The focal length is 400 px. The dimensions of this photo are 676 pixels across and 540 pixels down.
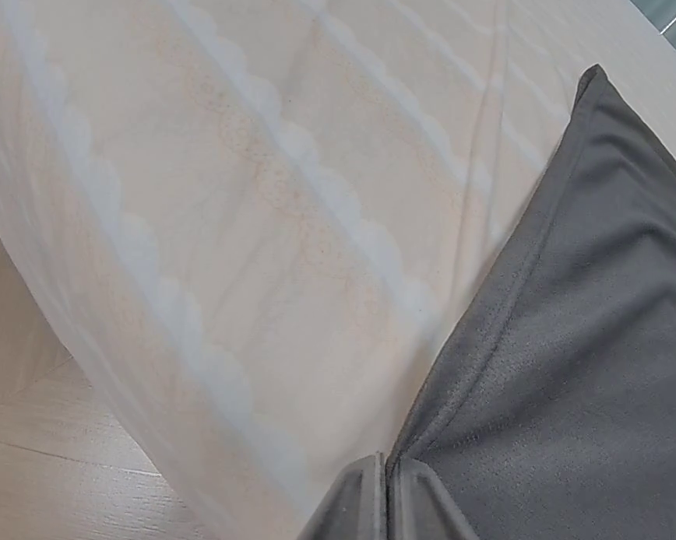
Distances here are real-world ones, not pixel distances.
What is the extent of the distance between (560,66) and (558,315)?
288mm

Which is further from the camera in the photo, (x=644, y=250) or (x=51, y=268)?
(x=644, y=250)

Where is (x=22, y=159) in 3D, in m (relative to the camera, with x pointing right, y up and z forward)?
(-0.148, 0.050, 0.159)

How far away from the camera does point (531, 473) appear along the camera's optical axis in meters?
0.13

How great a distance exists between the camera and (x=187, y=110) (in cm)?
15.5

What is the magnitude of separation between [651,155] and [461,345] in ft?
0.95

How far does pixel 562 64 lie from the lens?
0.33m

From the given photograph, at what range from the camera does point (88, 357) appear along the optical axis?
0.642ft

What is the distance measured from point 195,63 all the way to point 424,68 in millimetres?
135

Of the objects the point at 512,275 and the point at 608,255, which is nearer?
the point at 512,275

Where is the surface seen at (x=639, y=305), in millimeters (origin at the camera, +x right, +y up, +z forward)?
(167, -21, 188)

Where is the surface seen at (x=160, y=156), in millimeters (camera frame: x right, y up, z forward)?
(-68, 42, 145)

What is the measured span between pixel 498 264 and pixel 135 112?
166mm

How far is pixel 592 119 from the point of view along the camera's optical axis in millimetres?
267

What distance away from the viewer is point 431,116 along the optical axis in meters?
0.21

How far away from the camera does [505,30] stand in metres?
0.31

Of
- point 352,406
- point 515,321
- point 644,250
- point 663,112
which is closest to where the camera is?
point 352,406

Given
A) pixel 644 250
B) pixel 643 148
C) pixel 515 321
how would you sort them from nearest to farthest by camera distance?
pixel 515 321 < pixel 644 250 < pixel 643 148

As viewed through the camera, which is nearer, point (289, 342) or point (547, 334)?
point (289, 342)

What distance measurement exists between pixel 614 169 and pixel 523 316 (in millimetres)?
173

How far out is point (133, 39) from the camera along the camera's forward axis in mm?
161

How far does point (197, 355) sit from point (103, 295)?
0.160ft

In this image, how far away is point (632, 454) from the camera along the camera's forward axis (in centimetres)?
14.9
